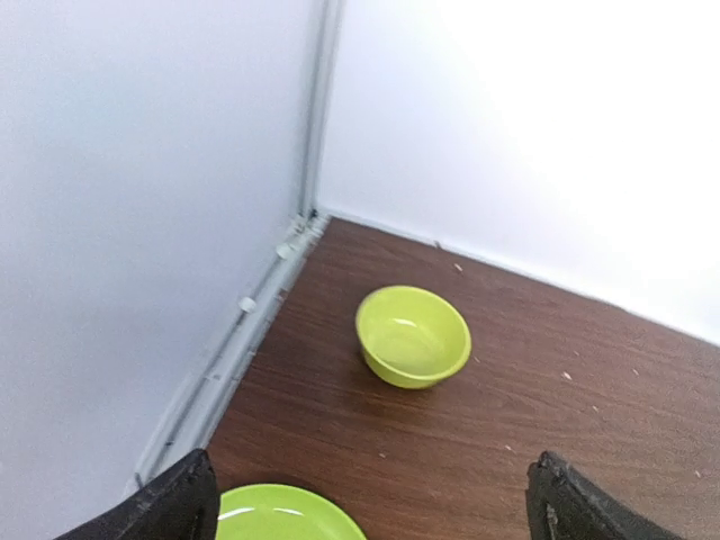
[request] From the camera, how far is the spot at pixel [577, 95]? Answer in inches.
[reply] around 15.5in
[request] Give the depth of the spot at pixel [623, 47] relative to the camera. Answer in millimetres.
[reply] around 335mm
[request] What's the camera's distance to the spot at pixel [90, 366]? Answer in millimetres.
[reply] around 204mm
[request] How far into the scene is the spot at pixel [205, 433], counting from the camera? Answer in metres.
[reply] around 0.298m
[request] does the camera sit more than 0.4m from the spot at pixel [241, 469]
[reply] no
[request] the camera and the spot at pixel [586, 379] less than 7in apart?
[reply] no
